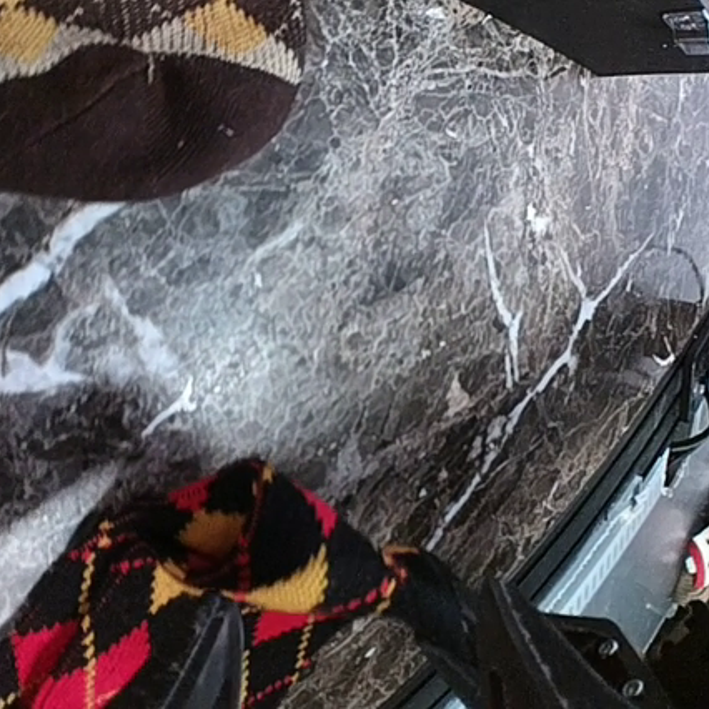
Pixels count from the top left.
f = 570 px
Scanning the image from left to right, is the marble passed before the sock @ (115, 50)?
No

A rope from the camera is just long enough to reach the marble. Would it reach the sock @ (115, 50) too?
Yes

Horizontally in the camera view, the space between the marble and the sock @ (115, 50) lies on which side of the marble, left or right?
Left

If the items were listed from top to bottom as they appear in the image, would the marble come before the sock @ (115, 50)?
No

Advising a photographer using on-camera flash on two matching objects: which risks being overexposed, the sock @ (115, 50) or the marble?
The sock

